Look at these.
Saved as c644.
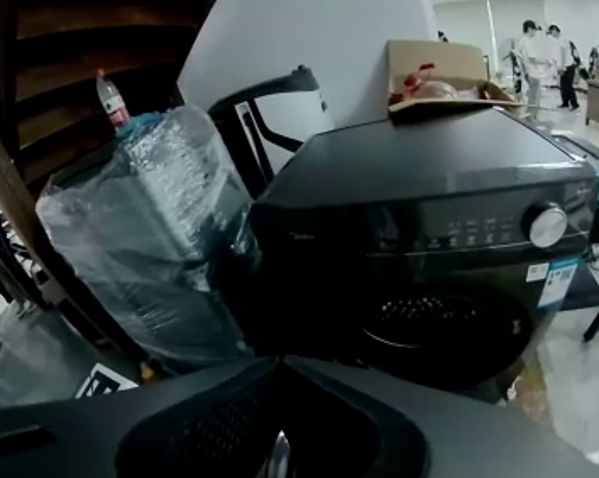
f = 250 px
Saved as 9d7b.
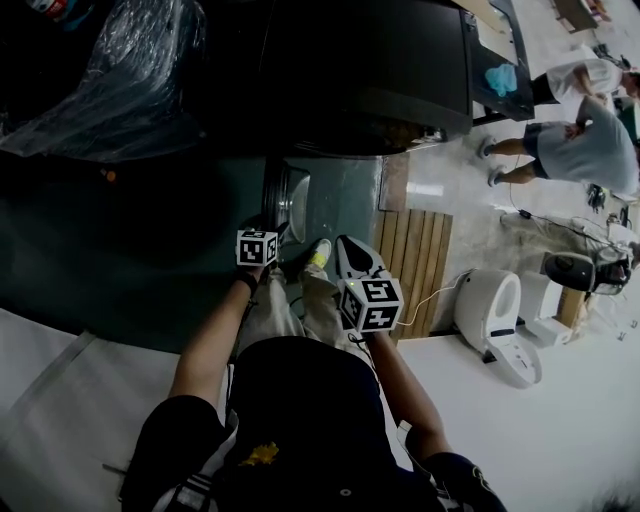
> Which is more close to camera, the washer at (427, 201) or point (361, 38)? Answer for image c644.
The washer at (427, 201)
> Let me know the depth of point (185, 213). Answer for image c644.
About 654 millimetres
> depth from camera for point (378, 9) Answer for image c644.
About 1121 millimetres
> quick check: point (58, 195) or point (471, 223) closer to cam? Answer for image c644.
Point (471, 223)
